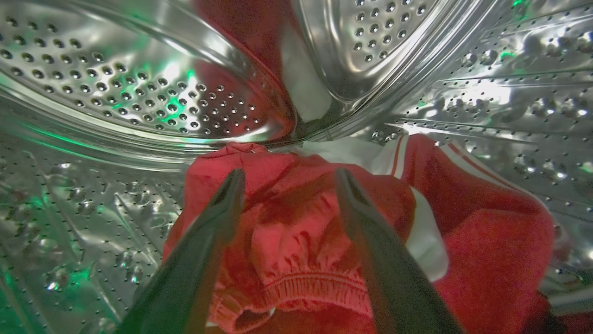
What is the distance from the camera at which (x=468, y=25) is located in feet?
0.73

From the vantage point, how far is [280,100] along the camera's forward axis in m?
0.30

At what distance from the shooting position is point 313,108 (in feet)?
1.01

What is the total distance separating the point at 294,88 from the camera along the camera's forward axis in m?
0.29

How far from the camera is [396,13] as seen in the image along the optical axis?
231 millimetres

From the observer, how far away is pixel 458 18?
0.23 m

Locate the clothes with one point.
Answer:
(296,241)

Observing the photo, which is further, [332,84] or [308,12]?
[332,84]

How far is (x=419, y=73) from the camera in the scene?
26.2cm

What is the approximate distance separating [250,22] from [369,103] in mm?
170

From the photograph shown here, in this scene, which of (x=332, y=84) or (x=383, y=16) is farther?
(x=332, y=84)

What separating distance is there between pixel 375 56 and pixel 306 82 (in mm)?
86

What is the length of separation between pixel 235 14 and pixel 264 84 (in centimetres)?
8.2

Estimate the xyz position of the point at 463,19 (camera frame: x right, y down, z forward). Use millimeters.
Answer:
(175, -145, 223)

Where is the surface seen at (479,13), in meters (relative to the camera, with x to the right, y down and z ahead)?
(0.186, -0.148, 0.215)

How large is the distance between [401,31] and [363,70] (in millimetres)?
56

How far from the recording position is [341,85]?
0.952 feet
